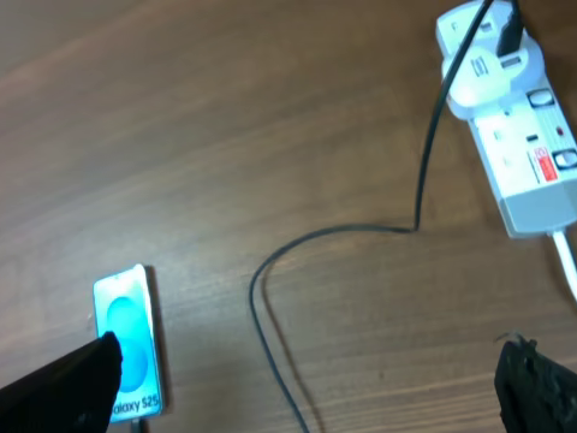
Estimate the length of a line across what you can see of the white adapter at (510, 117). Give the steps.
True size ≈ 16.4 cm
Endpoints: (477, 34), (555, 230)
Size in pixels = √((555 − 477)² + (230 − 34)²) = 211 px
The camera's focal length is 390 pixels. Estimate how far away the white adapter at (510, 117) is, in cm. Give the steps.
Distance = focal length × true size / size in pixels = 390 × 16.4 / 211 = 30.3 cm
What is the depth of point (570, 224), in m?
0.29
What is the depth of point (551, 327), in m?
0.29
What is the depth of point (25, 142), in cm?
51.4
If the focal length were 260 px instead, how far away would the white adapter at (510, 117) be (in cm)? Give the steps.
Distance = focal length × true size / size in pixels = 260 × 16.4 / 211 = 20.2 cm
